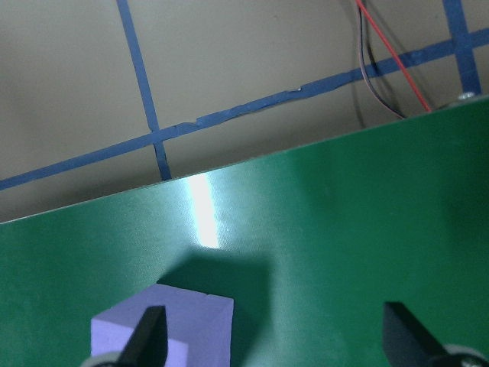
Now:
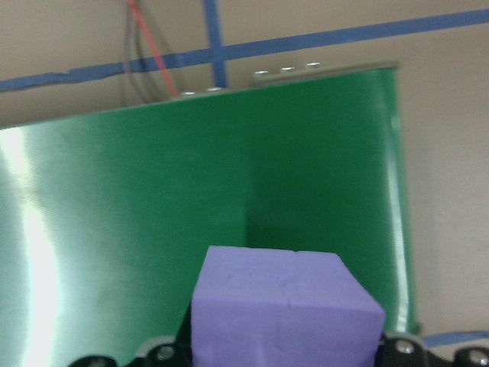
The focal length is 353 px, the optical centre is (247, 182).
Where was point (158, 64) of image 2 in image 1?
[396, 65]
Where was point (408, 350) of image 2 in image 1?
on the gripper
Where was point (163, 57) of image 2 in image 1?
[399, 57]
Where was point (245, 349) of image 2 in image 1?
out of view
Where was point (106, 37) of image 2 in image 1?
[336, 48]
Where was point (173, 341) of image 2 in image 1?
on the gripper
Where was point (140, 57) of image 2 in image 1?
[373, 61]
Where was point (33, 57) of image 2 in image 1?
[268, 79]
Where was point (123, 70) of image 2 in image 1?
[356, 78]
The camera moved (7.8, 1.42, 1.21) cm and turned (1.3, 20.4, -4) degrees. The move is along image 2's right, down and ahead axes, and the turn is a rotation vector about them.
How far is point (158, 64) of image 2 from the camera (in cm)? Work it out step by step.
In image 1: (396, 65)
Lens distortion: small
With the camera's turn undone = (396, 65) rotated by (-1.3, -20.4, 4) degrees = (269, 88)
Shift in x = 269 − 158 = 111 px
Pixels from centre = 269 − 247 = 22 px
Depth = (focal length × move right − pixels from centre × move ahead) ÷ shift = (353 × 7.8 − 22 × 1.21) ÷ 111 = (2753.4 − 26.62) ÷ 111 = 2726.78 ÷ 111 = 24.6 cm
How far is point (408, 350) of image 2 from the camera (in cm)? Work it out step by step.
In image 1: it moves with the camera, so can't triangulate
Estimated depth ≈ 10.8 cm
